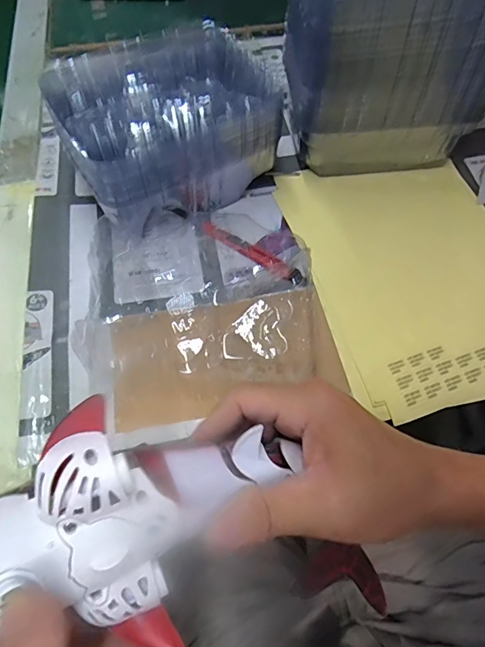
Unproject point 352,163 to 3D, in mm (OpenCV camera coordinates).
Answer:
(125, -182, 501)

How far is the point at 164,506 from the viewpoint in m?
0.205

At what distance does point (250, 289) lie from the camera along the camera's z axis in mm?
440

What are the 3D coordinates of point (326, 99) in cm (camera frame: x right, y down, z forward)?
(8.2, -21.8, 43.0)

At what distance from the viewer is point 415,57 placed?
398 mm

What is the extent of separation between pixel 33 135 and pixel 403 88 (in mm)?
437

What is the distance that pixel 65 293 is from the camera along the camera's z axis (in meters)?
0.434

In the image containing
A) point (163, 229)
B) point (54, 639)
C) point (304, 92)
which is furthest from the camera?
point (163, 229)

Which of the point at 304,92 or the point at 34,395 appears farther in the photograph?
the point at 304,92

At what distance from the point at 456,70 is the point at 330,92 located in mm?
118

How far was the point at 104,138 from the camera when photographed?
1.360 feet

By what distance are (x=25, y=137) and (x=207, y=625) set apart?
0.598 meters

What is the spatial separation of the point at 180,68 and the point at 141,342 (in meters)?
0.326

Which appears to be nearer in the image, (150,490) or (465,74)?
(150,490)

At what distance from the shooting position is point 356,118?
44.4 cm

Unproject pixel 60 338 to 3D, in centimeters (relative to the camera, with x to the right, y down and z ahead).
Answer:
(-16.8, 1.3, 40.8)

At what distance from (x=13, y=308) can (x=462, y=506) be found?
400 mm

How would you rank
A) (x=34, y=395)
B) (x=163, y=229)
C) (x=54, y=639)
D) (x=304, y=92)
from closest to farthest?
1. (x=54, y=639)
2. (x=34, y=395)
3. (x=304, y=92)
4. (x=163, y=229)

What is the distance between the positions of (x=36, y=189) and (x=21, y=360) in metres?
0.211

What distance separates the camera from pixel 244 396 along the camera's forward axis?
0.247 metres

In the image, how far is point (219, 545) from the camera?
8.39 inches

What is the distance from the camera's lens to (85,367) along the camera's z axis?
0.397 m
